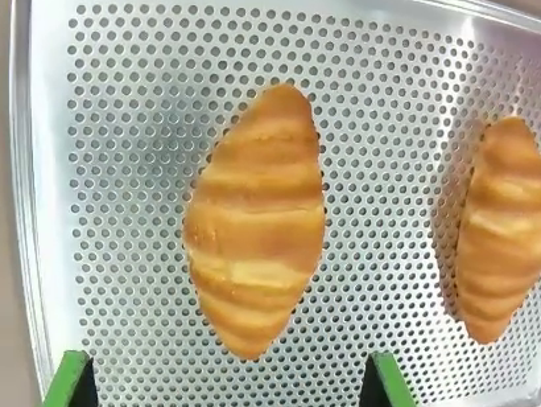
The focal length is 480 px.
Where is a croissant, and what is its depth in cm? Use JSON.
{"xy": [256, 221], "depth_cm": 21.6}
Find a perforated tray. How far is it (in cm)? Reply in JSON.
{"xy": [44, 167], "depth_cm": 24.1}
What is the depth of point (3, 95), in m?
0.228
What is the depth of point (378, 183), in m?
0.266
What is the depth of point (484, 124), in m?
0.261
